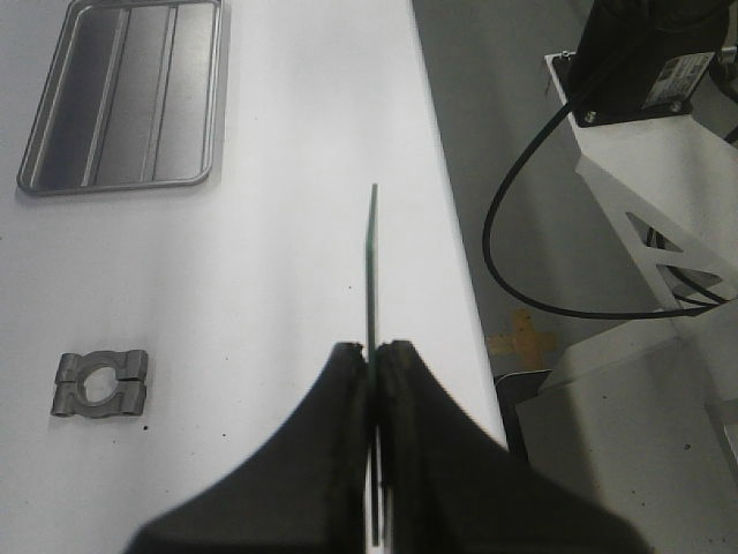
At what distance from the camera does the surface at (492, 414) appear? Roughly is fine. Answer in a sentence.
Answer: The surface at (492, 414) is at a depth of 34 cm.
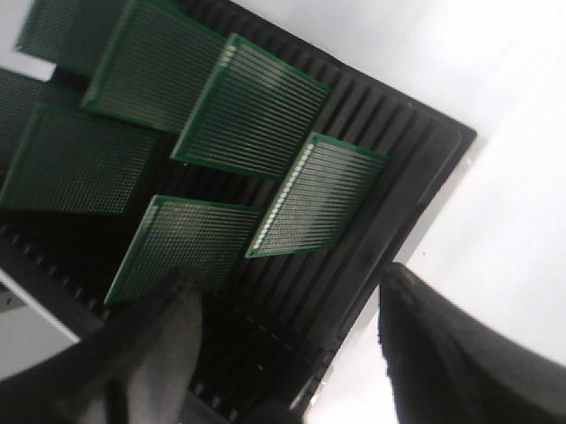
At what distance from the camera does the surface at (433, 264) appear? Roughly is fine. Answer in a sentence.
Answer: The surface at (433, 264) is at a depth of 26 cm.
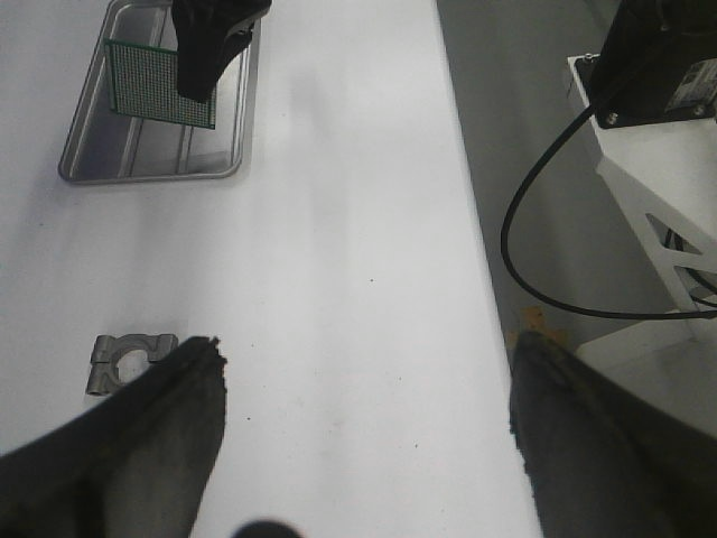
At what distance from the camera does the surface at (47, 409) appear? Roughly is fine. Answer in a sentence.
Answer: The surface at (47, 409) is at a depth of 35 cm.
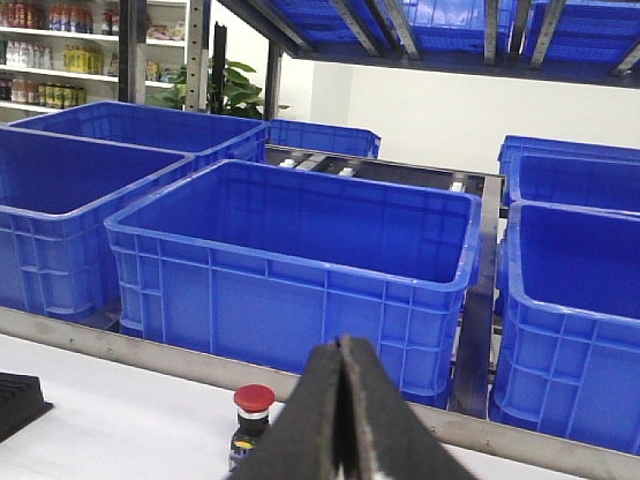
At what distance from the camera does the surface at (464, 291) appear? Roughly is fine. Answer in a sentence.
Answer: The surface at (464, 291) is at a depth of 58 cm.
